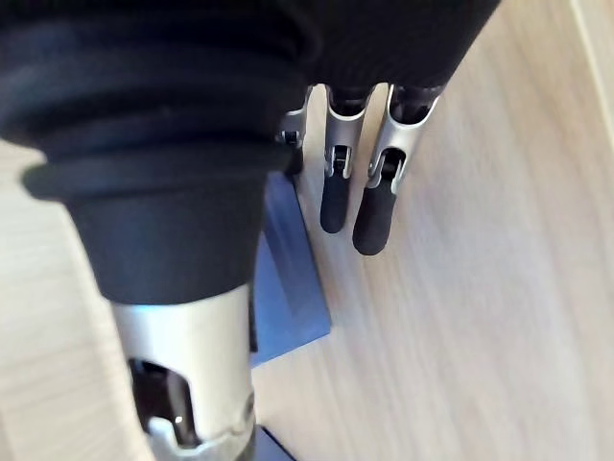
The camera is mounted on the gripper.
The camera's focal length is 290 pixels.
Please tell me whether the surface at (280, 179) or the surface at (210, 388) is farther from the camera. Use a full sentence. As for the surface at (280, 179) and the surface at (210, 388), the farther away is the surface at (280, 179).
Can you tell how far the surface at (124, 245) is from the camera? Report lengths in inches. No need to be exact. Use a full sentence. The camera sees the surface at (124, 245) at a depth of 2 inches.
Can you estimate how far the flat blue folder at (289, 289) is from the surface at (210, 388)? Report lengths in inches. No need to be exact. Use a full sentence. The Euclidean distance from the surface at (210, 388) to the flat blue folder at (289, 289) measures 5 inches.
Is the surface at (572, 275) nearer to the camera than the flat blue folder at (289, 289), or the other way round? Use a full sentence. Of the flat blue folder at (289, 289) and the surface at (572, 275), the shallower in depth is the surface at (572, 275).
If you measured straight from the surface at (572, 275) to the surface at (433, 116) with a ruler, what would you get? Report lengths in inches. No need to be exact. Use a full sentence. A string stretched from the surface at (572, 275) to the surface at (433, 116) would measure 3 inches.
